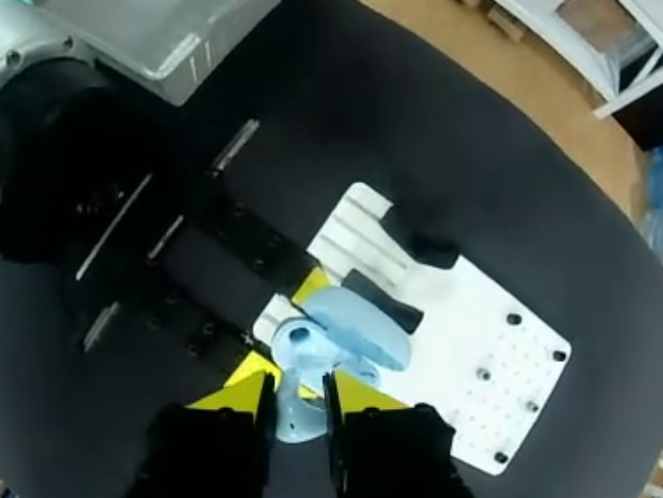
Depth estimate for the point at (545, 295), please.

34 cm

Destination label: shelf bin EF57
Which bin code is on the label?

EF57

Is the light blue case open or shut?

Open

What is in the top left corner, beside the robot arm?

It is a clear plastic container.

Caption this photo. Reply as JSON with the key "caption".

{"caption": "A robot at work over a dark tabletop"}

